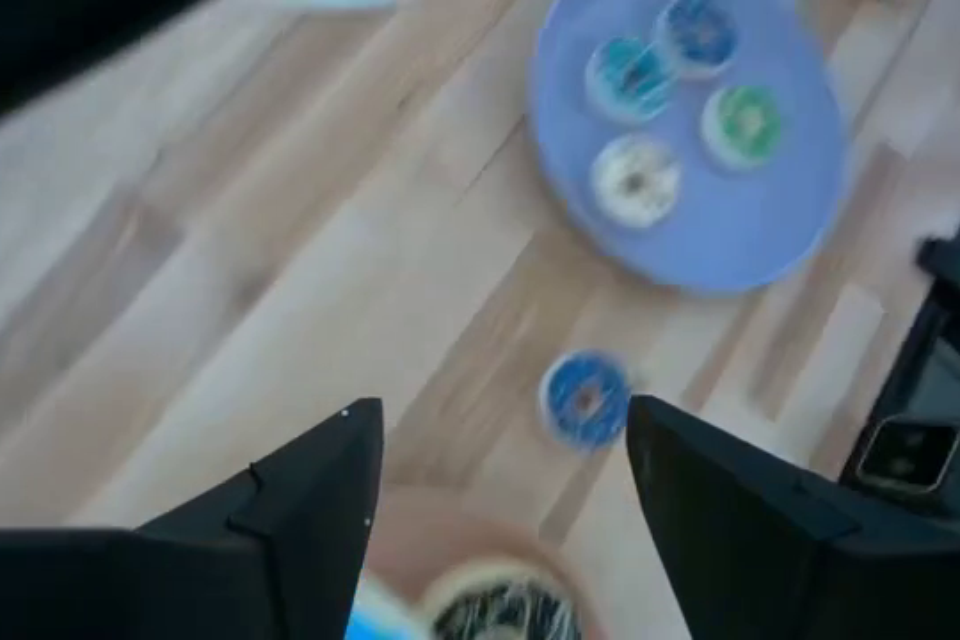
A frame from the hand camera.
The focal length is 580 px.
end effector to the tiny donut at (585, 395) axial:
0.16 m
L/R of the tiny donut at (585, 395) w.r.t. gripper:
right
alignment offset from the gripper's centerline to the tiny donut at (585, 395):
right 0.05 m and down 0.07 m
